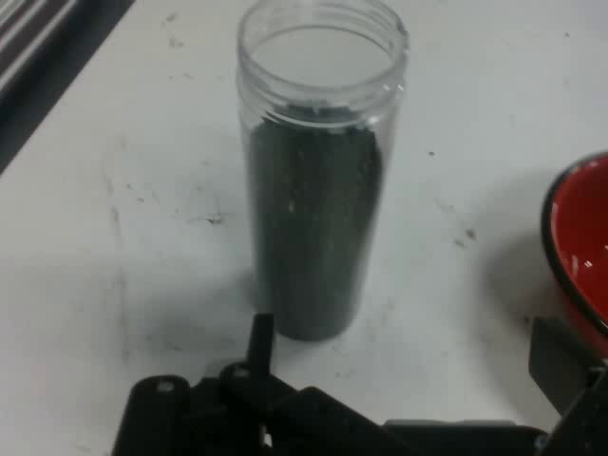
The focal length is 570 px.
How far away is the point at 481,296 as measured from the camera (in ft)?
1.140

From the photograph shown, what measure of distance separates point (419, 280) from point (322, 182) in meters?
0.156

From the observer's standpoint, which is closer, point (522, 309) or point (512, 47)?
point (522, 309)

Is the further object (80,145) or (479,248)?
(80,145)

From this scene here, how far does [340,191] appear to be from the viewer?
227 mm

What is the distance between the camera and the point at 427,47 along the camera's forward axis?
0.501 metres

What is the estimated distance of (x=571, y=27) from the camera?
1.729ft

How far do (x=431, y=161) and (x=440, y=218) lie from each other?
5.3cm

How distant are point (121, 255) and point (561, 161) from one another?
0.313m

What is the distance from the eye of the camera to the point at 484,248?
1.214 feet

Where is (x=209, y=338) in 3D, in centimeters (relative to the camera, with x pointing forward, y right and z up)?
(32.4, -5.4, -6.3)

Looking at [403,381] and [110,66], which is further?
[110,66]

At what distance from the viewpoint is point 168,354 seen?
12.51 inches

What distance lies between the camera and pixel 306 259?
26.1 cm

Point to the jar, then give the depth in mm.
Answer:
[318,190], 224 mm

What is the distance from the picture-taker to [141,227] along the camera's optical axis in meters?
0.371

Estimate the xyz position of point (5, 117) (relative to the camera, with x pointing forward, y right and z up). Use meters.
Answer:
(0.565, -0.291, 0.107)

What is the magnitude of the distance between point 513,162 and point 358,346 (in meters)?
0.190
